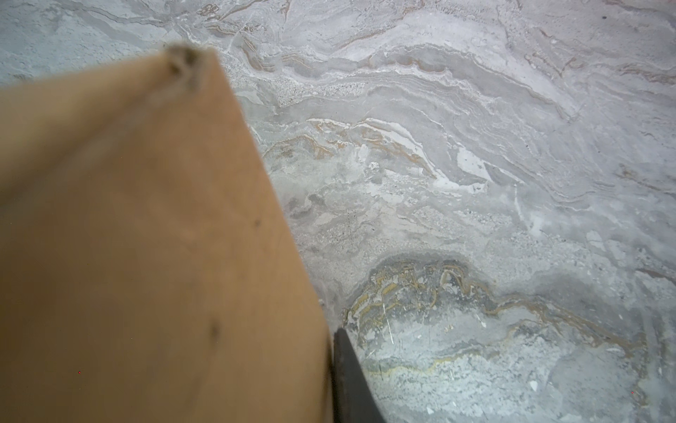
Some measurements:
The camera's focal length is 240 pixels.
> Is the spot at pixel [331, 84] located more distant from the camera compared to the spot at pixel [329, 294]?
Yes.
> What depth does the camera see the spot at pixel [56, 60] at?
25.8cm.
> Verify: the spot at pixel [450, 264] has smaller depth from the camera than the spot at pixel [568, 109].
Yes.
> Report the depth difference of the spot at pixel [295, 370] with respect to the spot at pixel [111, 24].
-19.9cm.
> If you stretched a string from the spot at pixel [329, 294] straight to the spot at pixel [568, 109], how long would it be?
28.0cm.
